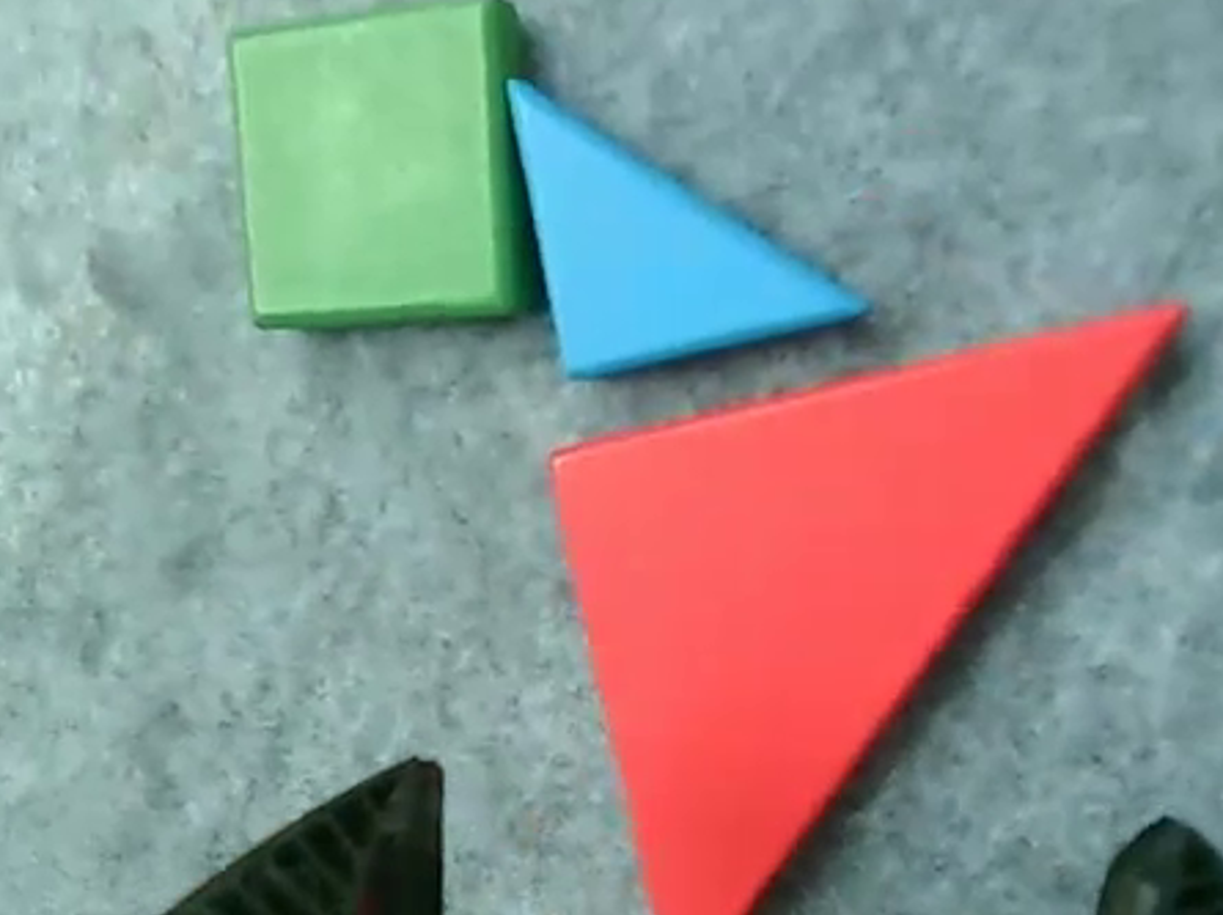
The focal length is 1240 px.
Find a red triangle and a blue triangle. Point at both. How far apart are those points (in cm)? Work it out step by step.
Red triangle: at (806, 578), depth ≈ 13.6 cm
Blue triangle: at (641, 245), depth ≈ 13.8 cm
Gap in the image plane ≈ 4.1 cm
Depth gap = 13.8 − 13.6 = 0.2 cm
Distance = √(gap in the image plane² + depth gap²) = √(4.1² + 0.2²) = 4.1 cm
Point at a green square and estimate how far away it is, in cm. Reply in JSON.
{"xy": [375, 166], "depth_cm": 15.0}
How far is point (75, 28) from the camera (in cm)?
17.3
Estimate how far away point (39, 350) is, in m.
0.18
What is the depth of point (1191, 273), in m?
0.12
